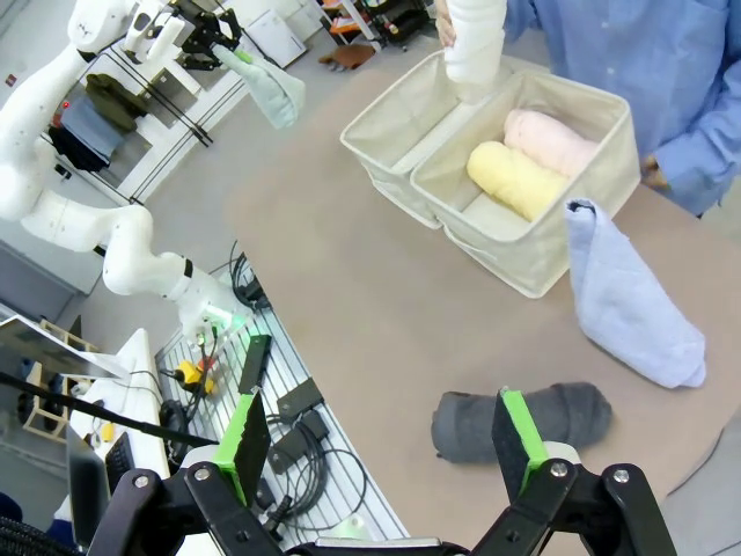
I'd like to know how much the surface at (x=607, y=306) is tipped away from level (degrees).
67

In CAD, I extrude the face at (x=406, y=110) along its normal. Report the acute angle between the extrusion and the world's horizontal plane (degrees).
5

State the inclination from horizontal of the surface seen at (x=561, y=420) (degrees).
11

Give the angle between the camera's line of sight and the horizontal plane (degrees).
47

